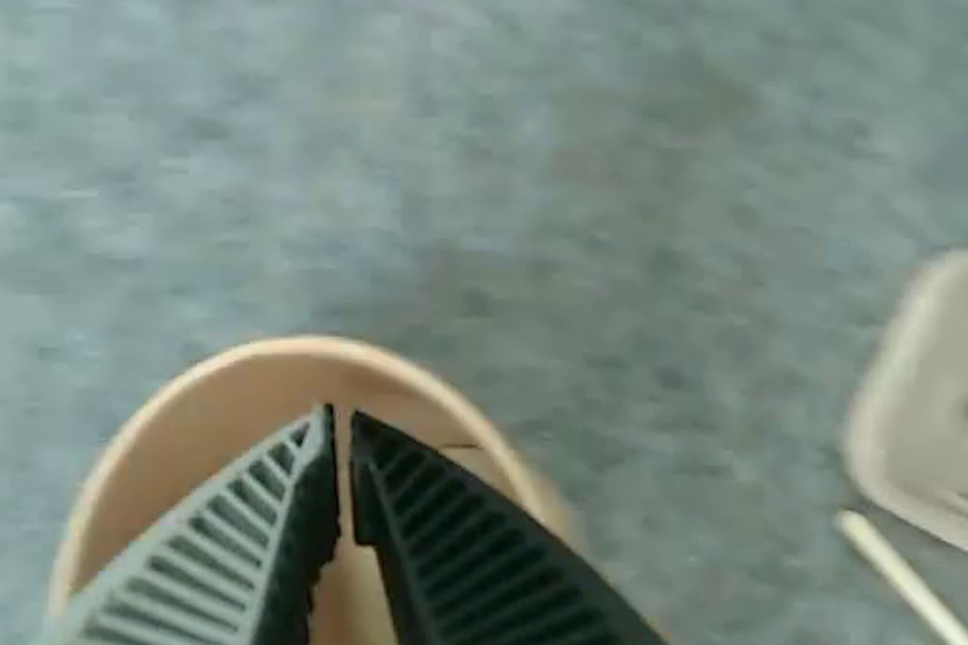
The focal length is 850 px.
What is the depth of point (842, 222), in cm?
20.7
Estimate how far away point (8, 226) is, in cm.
18.1
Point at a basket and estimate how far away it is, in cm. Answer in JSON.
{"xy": [951, 388], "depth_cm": 20.4}
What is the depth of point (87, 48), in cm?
18.4
